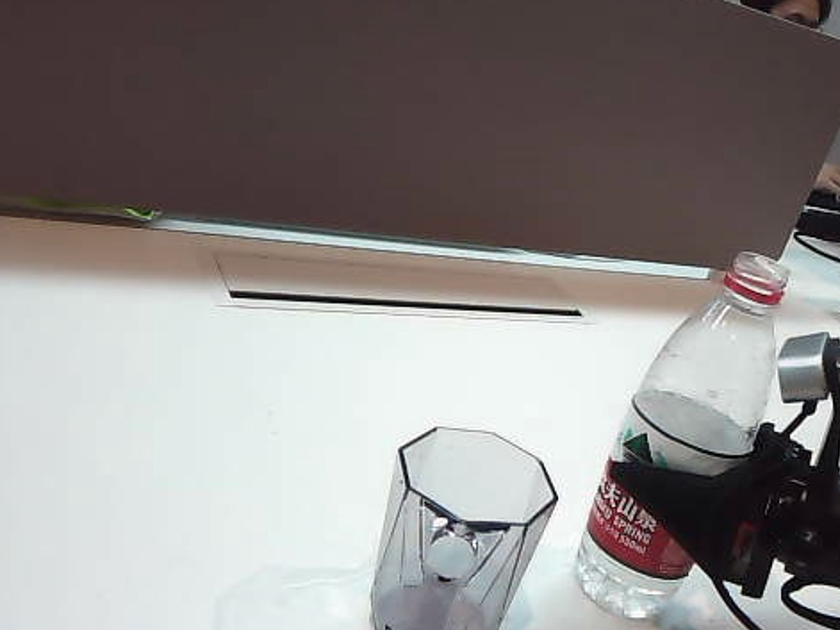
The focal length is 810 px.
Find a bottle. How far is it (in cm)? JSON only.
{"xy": [696, 409], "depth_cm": 42.4}
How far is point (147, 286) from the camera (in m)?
0.684
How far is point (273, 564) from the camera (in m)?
0.452
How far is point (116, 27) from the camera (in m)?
0.680
